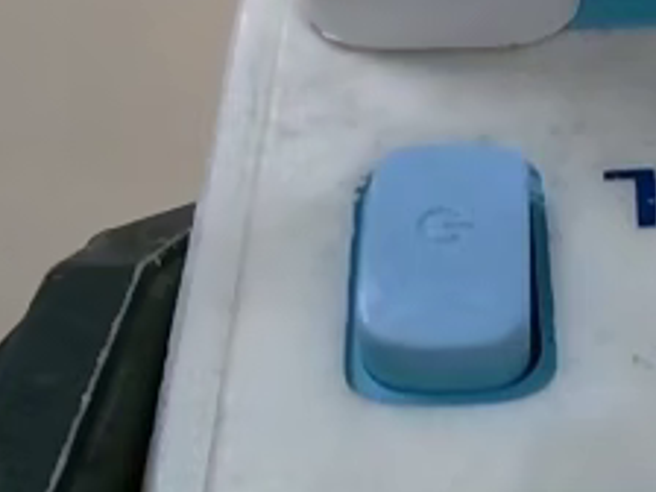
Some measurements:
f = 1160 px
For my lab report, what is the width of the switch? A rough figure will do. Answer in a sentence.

It's about 1 cm across.

